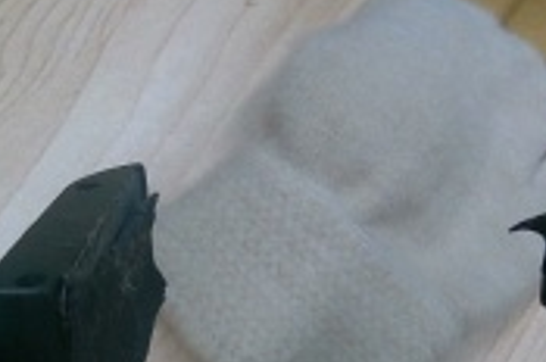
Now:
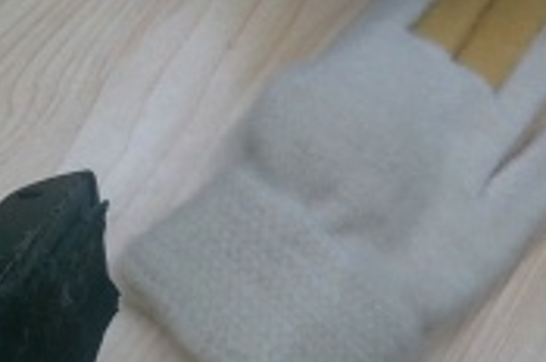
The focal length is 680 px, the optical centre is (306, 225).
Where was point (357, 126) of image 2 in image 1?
[395, 101]
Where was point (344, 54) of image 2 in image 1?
[381, 17]
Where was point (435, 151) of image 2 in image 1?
[480, 131]
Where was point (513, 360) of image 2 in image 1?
out of view
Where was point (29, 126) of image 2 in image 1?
[22, 90]
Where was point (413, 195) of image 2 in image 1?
[454, 181]
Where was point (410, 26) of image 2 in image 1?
out of view
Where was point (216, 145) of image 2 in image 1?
[232, 116]
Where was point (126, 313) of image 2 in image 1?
hidden
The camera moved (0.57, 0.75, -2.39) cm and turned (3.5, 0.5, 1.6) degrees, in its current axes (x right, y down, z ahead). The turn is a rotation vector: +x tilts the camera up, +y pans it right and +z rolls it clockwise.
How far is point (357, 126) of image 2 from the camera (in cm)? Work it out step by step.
In image 1: (395, 101)
Lens distortion: small
With the camera's turn undone = (395, 101) rotated by (-3.5, -0.5, -1.6) degrees = (385, 141)
Shift in x = 385 - 357 = 28 px
Pixels from centre = 385 - 306 = 79 px
Depth = (focal length * move right - pixels from centre * move ahead) / shift = (680 * 0.57 - 79 * (-2.39)) / 28 = (387.6 - (-188.81)) / 28 = 576.41 / 28 = 20.6 cm
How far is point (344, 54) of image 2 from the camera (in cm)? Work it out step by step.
In image 1: (381, 17)
Lens distortion: small
With the camera's turn undone = (381, 17) rotated by (-3.5, -0.5, -1.6) degrees = (369, 60)
Shift in x = 369 - 344 = 25 px
Pixels from centre = 369 - 306 = 63 px
Depth = (focal length * move right - pixels from centre * move ahead) / shift = (680 * 0.57 - 63 * (-2.39)) / 25 = (387.6 - (-150.57)) / 25 = 538.17 / 25 = 21.5 cm
